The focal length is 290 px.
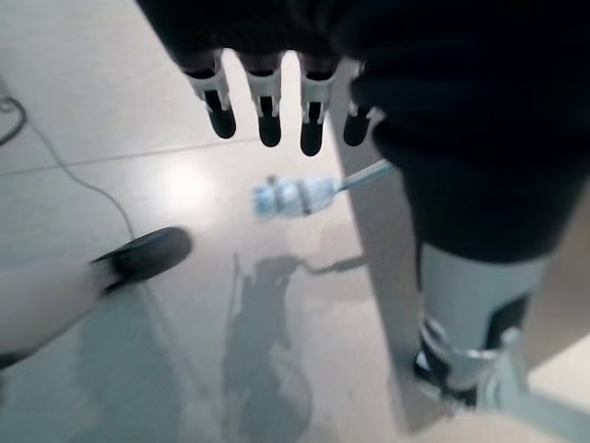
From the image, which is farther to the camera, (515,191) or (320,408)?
(320,408)

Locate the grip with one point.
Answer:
(292, 197)

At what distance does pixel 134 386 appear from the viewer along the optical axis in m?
0.476

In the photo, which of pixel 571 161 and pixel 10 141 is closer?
pixel 571 161

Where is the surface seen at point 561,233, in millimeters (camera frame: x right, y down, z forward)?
(98, -1, 108)

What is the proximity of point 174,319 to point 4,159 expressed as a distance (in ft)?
1.316

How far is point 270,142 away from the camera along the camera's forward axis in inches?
7.90

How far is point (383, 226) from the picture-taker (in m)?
0.621

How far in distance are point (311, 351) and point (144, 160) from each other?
47.7 centimetres

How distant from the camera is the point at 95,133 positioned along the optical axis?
1.738 ft

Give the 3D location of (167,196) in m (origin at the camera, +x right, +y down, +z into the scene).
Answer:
(-0.249, -0.077, 0.541)

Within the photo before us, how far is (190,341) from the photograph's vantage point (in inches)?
19.98

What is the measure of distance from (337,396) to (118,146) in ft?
2.034

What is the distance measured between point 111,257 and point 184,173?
0.195m

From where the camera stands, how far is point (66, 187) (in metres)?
0.505

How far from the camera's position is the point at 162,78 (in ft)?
1.885

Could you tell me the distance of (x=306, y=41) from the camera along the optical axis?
7.9 centimetres

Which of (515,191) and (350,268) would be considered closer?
(515,191)
